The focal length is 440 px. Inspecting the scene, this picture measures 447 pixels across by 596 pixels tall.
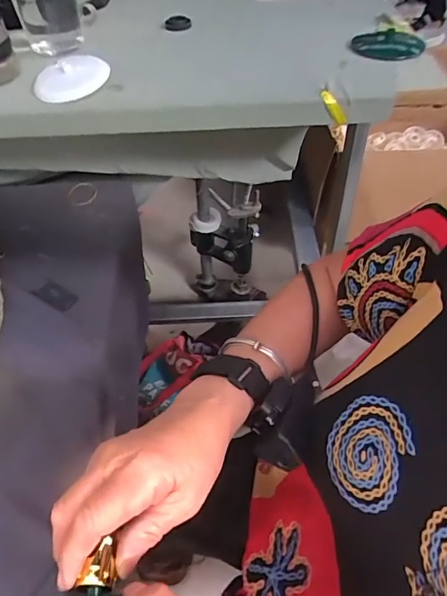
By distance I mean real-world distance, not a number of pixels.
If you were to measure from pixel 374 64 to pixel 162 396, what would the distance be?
2.034 ft

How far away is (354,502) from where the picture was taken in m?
0.270

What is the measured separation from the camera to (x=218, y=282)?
1133 millimetres

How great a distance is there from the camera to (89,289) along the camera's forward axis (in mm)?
516

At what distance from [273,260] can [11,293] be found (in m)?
0.825

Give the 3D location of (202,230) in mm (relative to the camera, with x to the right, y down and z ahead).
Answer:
(-47, -149, 961)

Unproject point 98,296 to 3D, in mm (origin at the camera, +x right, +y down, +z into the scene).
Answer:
(-147, -2, 512)

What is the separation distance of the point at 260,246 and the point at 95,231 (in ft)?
2.270

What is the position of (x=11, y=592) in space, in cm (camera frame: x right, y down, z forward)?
(-15.5, 21.5, 31.7)

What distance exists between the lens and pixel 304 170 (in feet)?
3.626

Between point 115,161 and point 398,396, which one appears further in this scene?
point 115,161

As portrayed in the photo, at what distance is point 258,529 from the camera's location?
1.272 ft

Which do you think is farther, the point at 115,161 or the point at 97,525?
the point at 115,161

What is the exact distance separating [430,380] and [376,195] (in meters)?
0.726

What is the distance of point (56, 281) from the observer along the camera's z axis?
0.518 meters

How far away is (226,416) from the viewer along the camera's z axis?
30.7 cm

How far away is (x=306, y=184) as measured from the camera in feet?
3.826

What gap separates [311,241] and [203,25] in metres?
0.494

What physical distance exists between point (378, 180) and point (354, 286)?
28.66 inches

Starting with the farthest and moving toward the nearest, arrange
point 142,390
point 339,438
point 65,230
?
point 142,390, point 65,230, point 339,438

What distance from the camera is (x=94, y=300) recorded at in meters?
0.504

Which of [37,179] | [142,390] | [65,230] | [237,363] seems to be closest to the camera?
[237,363]

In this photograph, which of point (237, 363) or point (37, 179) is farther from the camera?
point (37, 179)
